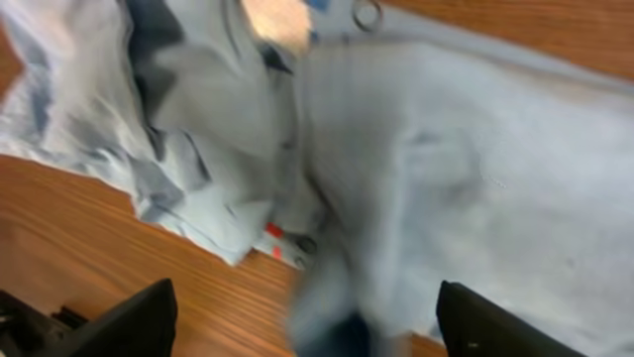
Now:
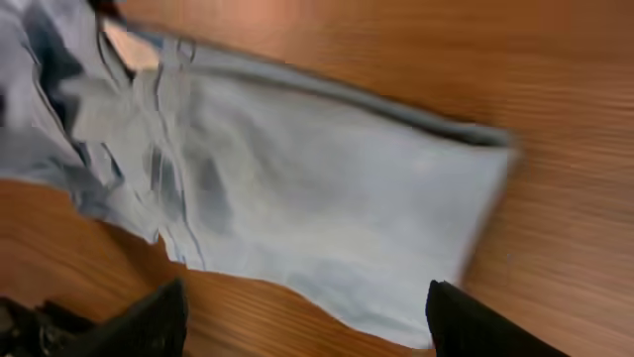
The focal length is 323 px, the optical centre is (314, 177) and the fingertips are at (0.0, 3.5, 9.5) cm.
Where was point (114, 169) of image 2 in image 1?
[199, 168]
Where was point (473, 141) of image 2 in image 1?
out of view
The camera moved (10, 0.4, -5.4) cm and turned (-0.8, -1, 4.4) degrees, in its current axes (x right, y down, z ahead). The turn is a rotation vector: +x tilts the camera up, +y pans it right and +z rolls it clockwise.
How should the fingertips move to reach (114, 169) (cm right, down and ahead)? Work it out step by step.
Match in image 1: (199, 168)
Lens distortion: small
Without the rotation = (199, 168) rotated by (0.8, 1, -4.4) degrees = (205, 172)
Disparity in x = 205 - 114 = 91 px
Pixels from centre = 205 - 314 = -109 px
Depth = (focal length · move right - pixels from centre · move ahead) / disparity = (323 · 10 - (-109) · (-5.4)) / 91 = (3230 - 588.6) / 91 = 2641.4 / 91 = 29.0 cm
Right of the camera = (x - centre x) · depth / focal length = (114 - 314) · 29.0 / 323 = -18.0 cm
Down from the camera = (y - centre y) · depth / focal length = (169 - 177) · 29.0 / 323 = -0.7 cm
Offset = (right, down, depth) - fingertips = (-18.0, -0.7, 29.0) - (0.0, 3.5, 9.5) = (-18.0, -4.2, 19.5) cm
Would the fingertips close on that exact spot? no
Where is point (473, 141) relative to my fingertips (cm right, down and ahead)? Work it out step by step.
Match in image 1: out of view, so can't triangulate
Depth ≈ 17.1 cm
Right of the camera = (x - centre x) · depth / focal length = (473 - 314) · 17.1 / 323 = 8.4 cm
Down from the camera = (y - centre y) · depth / focal length = (141 - 177) · 17.1 / 323 = -1.9 cm
Offset = (right, down, depth) - fingertips = (8.4, -1.9, 17.1) - (0.0, 3.5, 9.5) = (8.4, -5.4, 7.6) cm
Would the fingertips close on that exact spot? no
